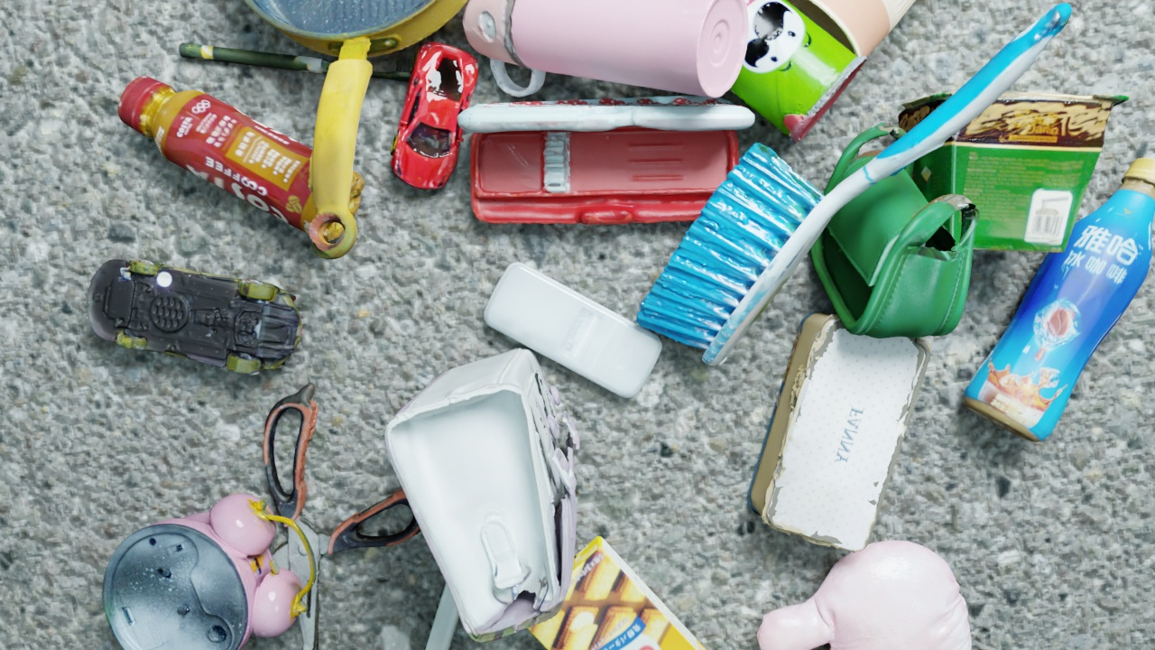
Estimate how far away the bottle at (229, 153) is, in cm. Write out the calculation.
Opposite edges: (118, 103), (314, 206)
Real span across the view: about 16.3 cm
Apparent span = sqrt((314 - 118)^2 + (206 - 103)^2) = 221 px
Focal length: about 830 px
Depth = focal length * real span / apparent span = 830 * 16.3 / 221 = 61.2 cm
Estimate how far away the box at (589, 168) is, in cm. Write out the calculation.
Opposite edges: (459, 127), (755, 117)
Real span across the view: about 21.0 cm
Apparent span = sqrt((755 - 459)^2 + (127 - 117)^2) = 296 px
Depth = focal length * real span / apparent span = 830 * 21.0 / 296 = 58.9 cm
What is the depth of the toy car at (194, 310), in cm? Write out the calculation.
Opposite edges: (88, 297), (300, 337)
Real span across the view: about 16.4 cm
Apparent span = sqrt((300 - 88)^2 + (337 - 297)^2) = 216 px
Depth = focal length * real span / apparent span = 830 * 16.4 / 216 = 63.0 cm
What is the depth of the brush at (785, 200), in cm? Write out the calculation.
Opposite edges: (700, 348), (1064, 3)
Real span across the view: about 32.4 cm
Apparent span = sqrt((1064 - 700)^2 + (348 - 3)^2) = 502 px
Depth = focal length * real span / apparent span = 830 * 32.4 / 502 = 53.6 cm
